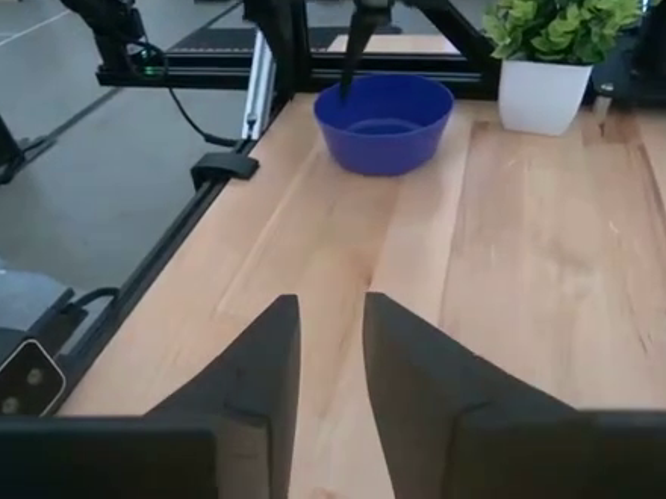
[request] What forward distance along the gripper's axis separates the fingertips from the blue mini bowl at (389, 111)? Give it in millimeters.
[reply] Around 376 mm.
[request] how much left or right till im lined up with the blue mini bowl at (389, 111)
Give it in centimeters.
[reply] Right 8.4 cm.
